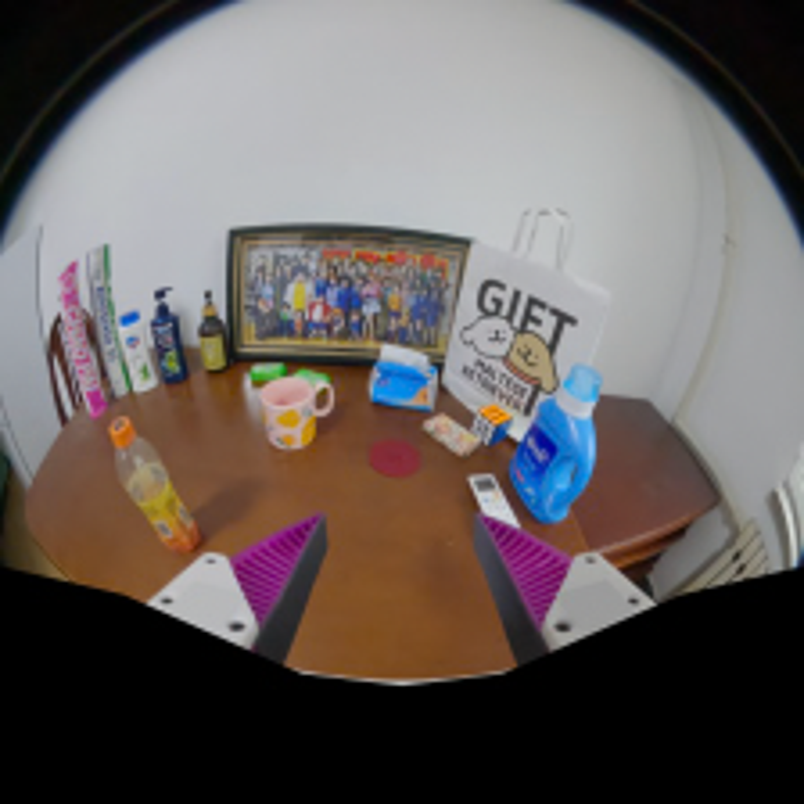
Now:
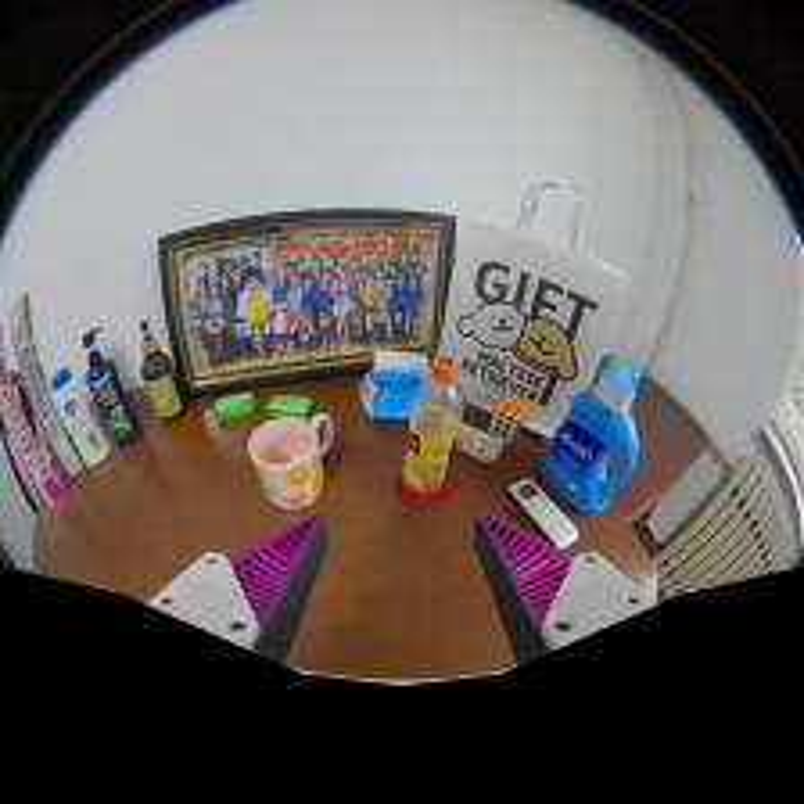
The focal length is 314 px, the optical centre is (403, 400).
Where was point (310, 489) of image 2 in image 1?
[299, 435]
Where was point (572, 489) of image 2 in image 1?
[530, 493]
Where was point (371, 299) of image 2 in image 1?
[395, 305]
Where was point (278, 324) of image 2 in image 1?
[316, 314]
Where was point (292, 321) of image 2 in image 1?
[328, 313]
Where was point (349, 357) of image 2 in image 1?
[372, 351]
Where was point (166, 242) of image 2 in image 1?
[235, 233]
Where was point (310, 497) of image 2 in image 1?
[298, 442]
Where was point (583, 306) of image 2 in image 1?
[563, 321]
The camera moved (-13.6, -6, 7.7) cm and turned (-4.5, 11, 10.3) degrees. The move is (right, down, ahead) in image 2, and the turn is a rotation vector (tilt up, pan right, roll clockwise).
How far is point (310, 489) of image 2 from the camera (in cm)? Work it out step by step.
Same point in image 1: (299, 435)
Lens distortion: small
Corrected for the turn = (299, 435) rotated by (4.5, -11, -10.3) degrees = (235, 437)
Shift in x = 235 - 310 = -75 px
Pixels from centre = 235 - 403 = -168 px
Depth = (focal length * move right - pixels from centre * move ahead) / shift = (314 * (-13.6) - (-168) * 7.7) / (-75) = (-4270.4 - (-1293.6)) / (-75) = -2976.8 / (-75) = 39.7 cm
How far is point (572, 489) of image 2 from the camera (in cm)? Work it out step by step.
Same point in image 1: (530, 493)
Lens distortion: too large to triangulate
Estimated depth ≈ 43.6 cm
